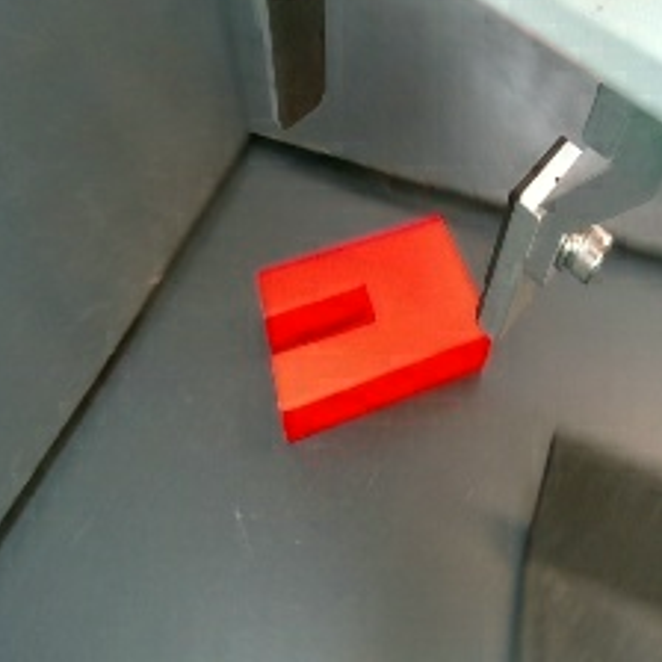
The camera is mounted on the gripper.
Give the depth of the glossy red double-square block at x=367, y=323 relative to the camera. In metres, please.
About 0.235 metres
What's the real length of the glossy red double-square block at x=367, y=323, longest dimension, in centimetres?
About 9.9 centimetres
